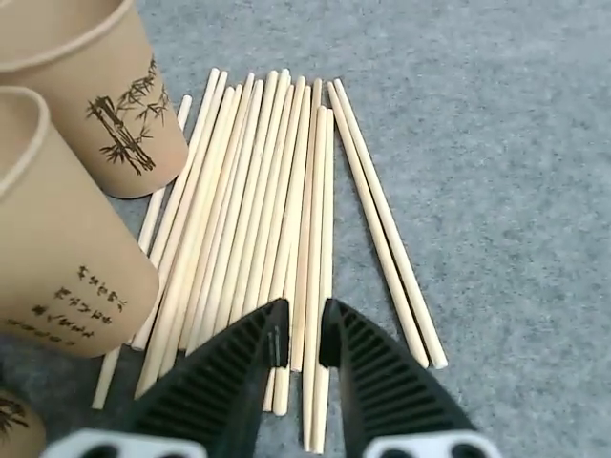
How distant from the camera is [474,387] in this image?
0.173 m

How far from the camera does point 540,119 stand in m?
0.264

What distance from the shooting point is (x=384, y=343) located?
0.106 meters

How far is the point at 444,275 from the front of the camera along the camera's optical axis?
203 millimetres

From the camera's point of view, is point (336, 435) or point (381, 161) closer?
point (336, 435)

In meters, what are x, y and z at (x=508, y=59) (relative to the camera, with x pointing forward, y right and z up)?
(0.300, 0.133, 0.118)

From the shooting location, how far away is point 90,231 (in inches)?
5.76

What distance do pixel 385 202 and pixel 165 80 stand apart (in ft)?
0.571

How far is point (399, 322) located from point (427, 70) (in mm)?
186

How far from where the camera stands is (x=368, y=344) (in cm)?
10.6

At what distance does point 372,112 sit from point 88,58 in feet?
0.530

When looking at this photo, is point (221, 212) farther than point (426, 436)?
Yes

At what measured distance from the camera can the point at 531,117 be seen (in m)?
0.265

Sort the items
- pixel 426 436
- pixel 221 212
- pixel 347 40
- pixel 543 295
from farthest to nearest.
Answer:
1. pixel 347 40
2. pixel 221 212
3. pixel 543 295
4. pixel 426 436

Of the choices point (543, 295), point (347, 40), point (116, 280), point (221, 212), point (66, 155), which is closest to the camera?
point (66, 155)

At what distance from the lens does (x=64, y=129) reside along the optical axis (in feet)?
0.606

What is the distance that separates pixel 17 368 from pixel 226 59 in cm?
22.4

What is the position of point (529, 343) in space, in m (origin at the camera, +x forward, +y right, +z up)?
(0.183, 0.090, -0.049)

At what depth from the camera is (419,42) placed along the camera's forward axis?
1.024ft

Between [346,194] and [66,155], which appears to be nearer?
[66,155]

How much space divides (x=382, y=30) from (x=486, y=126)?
11.8 centimetres

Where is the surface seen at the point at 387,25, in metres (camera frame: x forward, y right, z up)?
(0.325, 0.053, 0.154)

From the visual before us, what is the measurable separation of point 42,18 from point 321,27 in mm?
188
